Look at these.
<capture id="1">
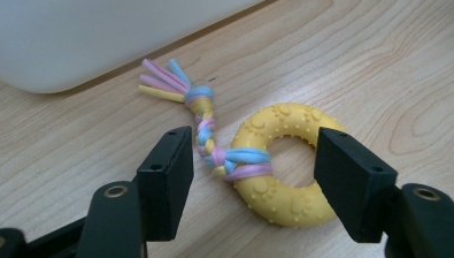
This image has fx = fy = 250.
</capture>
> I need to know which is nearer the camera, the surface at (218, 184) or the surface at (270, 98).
the surface at (218, 184)
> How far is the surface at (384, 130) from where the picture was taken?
approximately 6.2 inches
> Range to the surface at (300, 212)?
approximately 4.6 inches
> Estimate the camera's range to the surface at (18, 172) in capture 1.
approximately 5.6 inches
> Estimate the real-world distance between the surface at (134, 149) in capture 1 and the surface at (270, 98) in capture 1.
approximately 3.6 inches
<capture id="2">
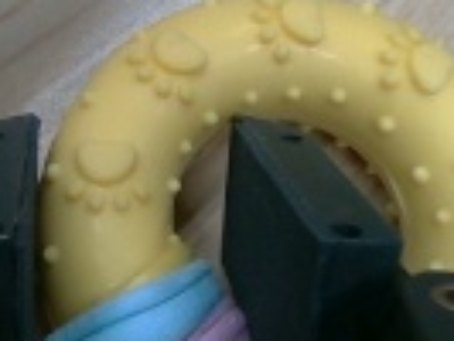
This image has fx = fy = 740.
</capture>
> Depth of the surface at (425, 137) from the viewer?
approximately 3.8 inches
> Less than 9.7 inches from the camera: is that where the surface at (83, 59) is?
yep
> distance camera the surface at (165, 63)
approximately 3.6 inches
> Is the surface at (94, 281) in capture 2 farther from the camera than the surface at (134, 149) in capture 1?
nope
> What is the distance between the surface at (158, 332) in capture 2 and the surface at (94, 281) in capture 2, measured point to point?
approximately 0.4 inches
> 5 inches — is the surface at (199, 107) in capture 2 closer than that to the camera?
yep
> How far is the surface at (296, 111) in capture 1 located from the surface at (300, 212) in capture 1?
approximately 2.1 inches
